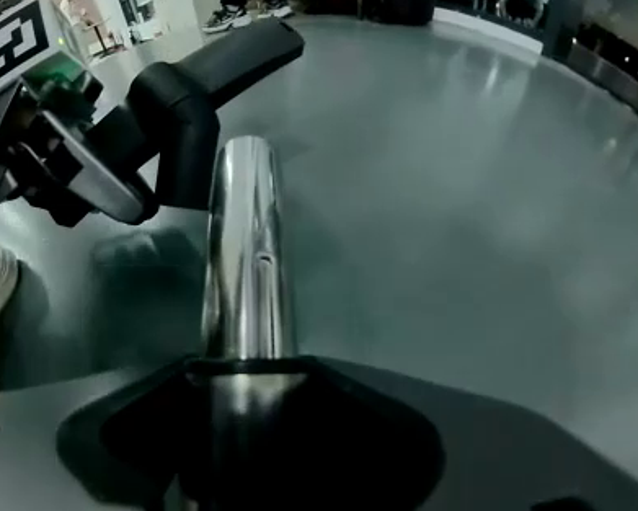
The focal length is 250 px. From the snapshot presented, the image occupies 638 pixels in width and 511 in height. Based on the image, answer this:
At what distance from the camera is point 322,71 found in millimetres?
485

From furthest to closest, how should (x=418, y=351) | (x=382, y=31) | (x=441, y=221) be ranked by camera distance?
(x=382, y=31) → (x=441, y=221) → (x=418, y=351)

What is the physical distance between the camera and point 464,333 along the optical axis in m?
0.183

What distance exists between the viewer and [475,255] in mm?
224

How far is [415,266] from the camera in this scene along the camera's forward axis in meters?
0.212

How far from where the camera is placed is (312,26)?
0.865m

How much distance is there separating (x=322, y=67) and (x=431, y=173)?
1.360 feet

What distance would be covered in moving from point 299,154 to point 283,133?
6.0cm

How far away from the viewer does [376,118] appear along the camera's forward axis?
357 mm

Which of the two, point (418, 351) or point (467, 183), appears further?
point (467, 183)

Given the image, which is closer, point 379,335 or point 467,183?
point 379,335

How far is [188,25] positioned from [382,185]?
2.768 m

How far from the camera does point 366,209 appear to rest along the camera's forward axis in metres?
0.246

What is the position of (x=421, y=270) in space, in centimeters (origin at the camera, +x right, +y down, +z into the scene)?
(8.6, 1.3, 21.1)

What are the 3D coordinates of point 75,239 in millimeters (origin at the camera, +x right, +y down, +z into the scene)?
(-279, -14, 197)

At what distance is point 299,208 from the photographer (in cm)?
24.0

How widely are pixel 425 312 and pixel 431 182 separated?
0.159 m
